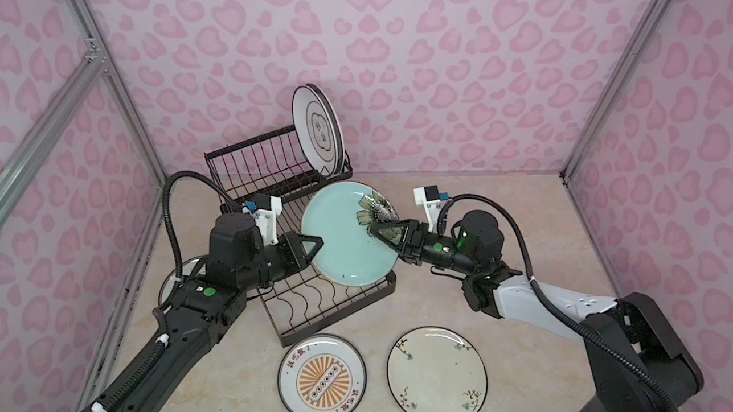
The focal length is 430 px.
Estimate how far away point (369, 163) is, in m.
1.24
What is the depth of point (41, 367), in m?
0.80
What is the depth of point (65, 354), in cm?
86.3
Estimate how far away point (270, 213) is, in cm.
72.3
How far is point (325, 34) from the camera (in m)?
0.96
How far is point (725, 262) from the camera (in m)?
0.78
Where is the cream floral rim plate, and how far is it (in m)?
(437, 377), 0.861 m
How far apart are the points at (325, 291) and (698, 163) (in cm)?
80.7
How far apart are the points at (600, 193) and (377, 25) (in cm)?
73.8
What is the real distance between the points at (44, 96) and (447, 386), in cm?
96.0
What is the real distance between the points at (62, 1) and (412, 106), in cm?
79.0
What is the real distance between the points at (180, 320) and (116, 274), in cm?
63.1
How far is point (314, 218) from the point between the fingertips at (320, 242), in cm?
4.4
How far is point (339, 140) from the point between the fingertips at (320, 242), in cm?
20.6
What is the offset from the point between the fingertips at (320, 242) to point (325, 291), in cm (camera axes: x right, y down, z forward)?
0.1, 12.8, 20.7
